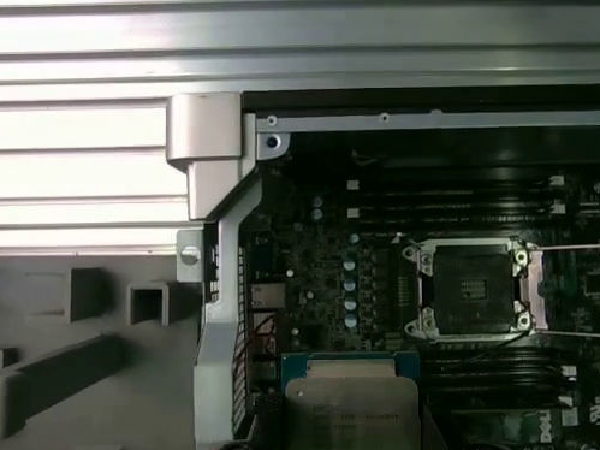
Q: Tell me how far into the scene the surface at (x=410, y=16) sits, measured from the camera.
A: The depth is 38.5 centimeters.
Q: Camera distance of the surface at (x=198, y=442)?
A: 20.3 centimeters.
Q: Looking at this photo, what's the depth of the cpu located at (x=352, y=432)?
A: 14.9 centimeters.
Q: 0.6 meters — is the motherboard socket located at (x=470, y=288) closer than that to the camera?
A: yep
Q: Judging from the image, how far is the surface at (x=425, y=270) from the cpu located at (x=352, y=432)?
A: I'd say 21.6 centimeters.
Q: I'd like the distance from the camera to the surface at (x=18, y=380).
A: Estimated at 24.7 centimeters.
